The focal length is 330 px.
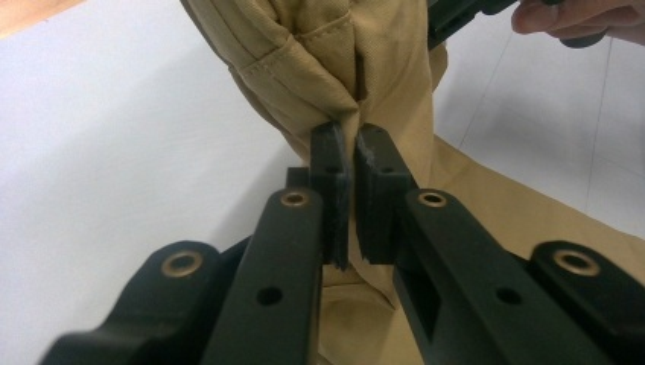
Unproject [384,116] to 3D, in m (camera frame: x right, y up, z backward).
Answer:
(0.022, 0.023, -0.116)

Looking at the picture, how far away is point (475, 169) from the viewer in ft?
0.713

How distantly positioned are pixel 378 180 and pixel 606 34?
0.696 feet

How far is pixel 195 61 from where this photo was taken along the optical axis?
0.236 m

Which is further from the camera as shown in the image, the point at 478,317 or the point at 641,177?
the point at 641,177

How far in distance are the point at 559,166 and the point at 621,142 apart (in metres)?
0.075

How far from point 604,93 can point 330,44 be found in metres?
0.324

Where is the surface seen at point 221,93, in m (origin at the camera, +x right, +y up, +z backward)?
(-0.068, 0.061, -0.225)

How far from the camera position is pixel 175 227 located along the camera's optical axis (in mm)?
175

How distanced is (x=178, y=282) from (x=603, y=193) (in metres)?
0.282

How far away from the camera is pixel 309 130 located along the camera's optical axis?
0.108 metres

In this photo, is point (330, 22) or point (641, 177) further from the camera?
point (641, 177)

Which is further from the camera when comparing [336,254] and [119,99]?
[119,99]

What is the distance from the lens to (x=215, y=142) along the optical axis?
0.673ft

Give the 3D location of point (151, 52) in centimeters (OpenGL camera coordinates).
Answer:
(-12.1, 9.3, -23.4)

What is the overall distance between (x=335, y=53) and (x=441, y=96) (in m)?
0.190

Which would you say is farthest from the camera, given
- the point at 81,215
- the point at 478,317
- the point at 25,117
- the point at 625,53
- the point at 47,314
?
the point at 625,53

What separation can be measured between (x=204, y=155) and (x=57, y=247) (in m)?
0.086

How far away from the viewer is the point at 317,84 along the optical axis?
0.095 meters

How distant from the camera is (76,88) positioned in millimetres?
209

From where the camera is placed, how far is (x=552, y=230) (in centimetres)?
20.0

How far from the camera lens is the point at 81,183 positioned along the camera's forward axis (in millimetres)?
180

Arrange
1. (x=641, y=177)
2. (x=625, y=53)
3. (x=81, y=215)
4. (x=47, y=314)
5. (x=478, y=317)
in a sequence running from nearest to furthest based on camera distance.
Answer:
(x=478, y=317), (x=47, y=314), (x=81, y=215), (x=641, y=177), (x=625, y=53)
